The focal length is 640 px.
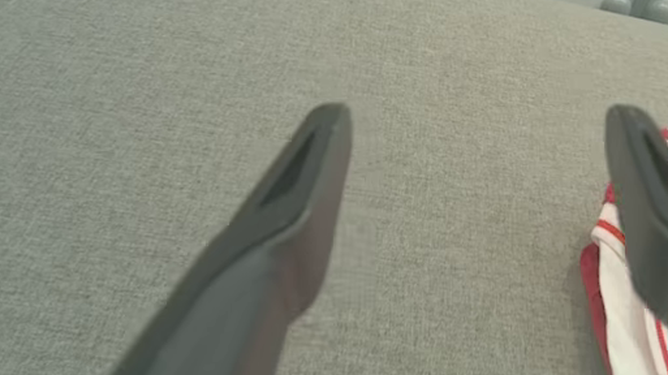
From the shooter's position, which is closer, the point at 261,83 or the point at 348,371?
the point at 348,371

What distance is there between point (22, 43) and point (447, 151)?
206 mm

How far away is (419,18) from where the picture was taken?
0.380 meters

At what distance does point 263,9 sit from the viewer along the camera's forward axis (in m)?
0.363

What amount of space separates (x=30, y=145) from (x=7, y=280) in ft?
0.210

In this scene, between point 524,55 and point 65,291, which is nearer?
point 65,291

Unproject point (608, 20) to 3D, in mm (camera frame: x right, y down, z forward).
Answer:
(199, -120, 429)

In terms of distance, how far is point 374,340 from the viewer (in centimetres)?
23.4

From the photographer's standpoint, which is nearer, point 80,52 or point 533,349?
point 533,349

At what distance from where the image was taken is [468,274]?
0.834ft

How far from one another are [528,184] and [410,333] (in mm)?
97

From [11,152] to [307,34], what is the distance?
0.151m

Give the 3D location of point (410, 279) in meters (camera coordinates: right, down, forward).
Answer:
(0.030, 0.035, 0.250)

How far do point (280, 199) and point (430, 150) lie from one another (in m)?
0.213

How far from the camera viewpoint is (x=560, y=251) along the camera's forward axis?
26.6 cm

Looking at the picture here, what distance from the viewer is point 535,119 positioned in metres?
0.322

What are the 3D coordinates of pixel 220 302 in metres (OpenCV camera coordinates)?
(-0.012, 0.013, 0.079)

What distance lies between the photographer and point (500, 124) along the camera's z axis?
0.317m

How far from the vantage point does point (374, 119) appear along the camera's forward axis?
307mm

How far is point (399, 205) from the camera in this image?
273 millimetres

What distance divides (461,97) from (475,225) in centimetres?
8.7
